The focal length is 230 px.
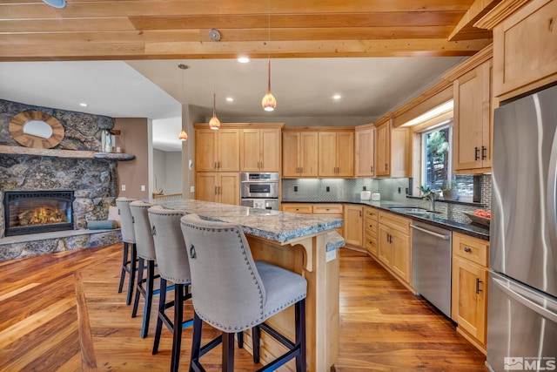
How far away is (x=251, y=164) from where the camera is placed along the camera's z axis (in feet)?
14.7

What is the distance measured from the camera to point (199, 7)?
76.5 inches

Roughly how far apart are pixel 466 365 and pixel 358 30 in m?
2.87

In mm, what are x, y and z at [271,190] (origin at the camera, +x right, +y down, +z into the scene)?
(-127, 85, 4453)

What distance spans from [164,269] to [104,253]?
11.9ft

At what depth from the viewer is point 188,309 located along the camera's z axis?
2309mm

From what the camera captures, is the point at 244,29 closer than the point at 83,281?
Yes

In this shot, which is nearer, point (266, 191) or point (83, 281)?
point (83, 281)

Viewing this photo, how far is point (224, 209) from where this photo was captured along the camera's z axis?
1.93 metres

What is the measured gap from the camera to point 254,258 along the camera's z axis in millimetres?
1606

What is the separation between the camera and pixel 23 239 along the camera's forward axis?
153 inches

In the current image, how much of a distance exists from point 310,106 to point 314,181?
1570mm

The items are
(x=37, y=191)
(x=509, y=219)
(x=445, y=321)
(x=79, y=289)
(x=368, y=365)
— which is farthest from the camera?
(x=37, y=191)

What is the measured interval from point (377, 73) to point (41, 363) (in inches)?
169

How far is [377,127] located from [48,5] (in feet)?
14.5

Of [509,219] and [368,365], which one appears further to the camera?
[368,365]

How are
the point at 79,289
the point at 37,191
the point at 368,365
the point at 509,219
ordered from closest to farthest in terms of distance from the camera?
the point at 509,219
the point at 368,365
the point at 79,289
the point at 37,191

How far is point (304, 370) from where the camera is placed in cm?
122

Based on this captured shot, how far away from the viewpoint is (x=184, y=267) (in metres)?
1.37

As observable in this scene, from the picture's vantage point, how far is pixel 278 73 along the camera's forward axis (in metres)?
3.03

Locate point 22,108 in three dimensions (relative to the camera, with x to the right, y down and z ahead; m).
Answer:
(-4.56, -1.38, 4.06)

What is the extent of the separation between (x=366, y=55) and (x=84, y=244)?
5.54 meters

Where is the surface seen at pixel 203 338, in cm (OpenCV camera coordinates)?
(-62, 125, 187)
